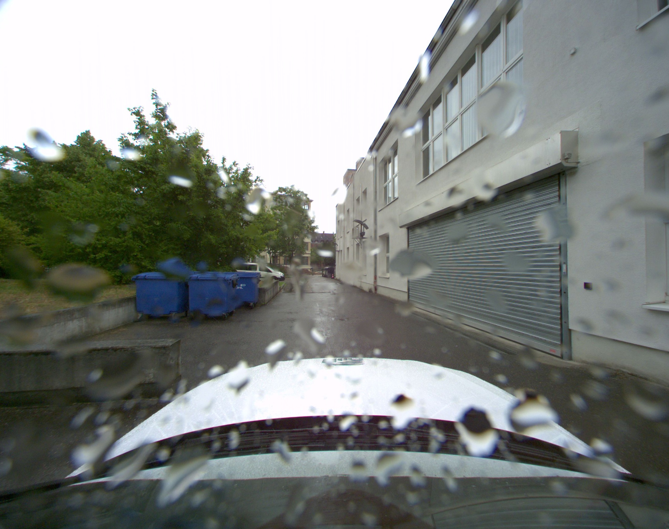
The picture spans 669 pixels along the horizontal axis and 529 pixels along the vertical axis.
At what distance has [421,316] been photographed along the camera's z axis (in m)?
9.41

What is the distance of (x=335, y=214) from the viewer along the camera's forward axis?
1214 inches

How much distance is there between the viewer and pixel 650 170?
3.40 meters

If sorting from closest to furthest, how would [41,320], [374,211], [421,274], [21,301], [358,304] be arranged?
1. [41,320]
2. [21,301]
3. [421,274]
4. [358,304]
5. [374,211]

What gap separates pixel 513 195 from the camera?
531cm

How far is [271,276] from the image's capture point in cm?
2360

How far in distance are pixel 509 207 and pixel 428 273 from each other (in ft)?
12.3

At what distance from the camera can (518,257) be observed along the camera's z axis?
17.0 feet

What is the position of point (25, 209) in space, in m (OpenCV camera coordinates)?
(-24.63, -4.10, 19.63)

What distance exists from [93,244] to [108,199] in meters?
2.39

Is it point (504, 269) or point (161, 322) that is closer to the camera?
point (504, 269)

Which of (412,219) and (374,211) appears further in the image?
(374,211)

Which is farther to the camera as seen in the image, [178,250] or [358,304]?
[178,250]

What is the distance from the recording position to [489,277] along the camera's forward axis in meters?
5.98

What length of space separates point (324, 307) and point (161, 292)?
16.9 feet

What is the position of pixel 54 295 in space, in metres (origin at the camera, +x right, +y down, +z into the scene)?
(-8.49, 0.94, 7.47)

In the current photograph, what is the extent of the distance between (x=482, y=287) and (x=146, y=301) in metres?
8.82

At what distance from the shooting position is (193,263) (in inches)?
477

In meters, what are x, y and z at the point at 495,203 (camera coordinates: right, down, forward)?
(3.58, -1.33, 5.72)

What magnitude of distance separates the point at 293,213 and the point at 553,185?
37.6 m

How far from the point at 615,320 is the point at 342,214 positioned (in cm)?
2286

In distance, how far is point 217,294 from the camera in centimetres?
709

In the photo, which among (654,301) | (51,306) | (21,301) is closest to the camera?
(654,301)
